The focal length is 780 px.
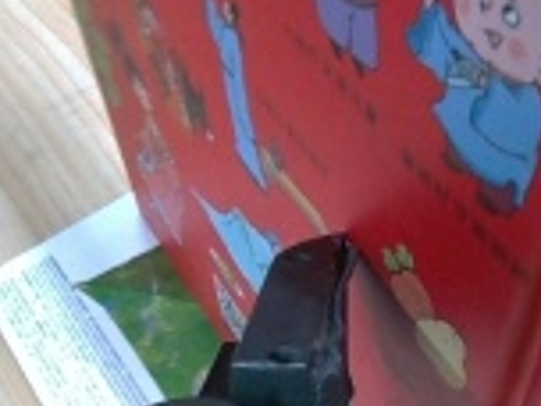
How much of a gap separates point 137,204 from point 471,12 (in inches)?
9.19

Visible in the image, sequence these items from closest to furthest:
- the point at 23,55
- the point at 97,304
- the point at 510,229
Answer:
the point at 510,229, the point at 97,304, the point at 23,55

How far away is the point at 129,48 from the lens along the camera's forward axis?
18.8 centimetres

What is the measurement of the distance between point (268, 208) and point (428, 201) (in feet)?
0.209

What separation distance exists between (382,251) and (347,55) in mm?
23

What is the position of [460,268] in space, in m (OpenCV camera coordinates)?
(0.019, 0.006, 0.073)

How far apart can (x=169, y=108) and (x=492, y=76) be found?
12.8 centimetres

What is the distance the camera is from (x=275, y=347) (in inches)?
2.92

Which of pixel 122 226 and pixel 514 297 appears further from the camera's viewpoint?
pixel 122 226

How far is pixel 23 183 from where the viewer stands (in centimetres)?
30.8

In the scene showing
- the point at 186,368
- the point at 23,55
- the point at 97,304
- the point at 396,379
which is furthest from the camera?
the point at 23,55

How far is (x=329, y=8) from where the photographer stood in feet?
0.252

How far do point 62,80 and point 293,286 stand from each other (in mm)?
274

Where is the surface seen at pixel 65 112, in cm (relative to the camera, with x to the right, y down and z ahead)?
(-7.9, -3.6, 32.7)

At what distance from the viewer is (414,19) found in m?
0.064

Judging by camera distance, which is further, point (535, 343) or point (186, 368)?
point (186, 368)

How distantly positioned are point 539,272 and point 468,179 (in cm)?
1.0

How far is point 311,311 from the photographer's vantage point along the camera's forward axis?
7.9 cm

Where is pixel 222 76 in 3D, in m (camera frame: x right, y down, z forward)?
(-0.007, -0.019, 0.124)

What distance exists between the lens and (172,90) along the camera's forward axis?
0.171 m

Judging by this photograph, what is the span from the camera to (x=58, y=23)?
36.1 centimetres

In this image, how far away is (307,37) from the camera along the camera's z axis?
0.275 feet

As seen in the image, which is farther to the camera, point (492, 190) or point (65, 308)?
point (65, 308)
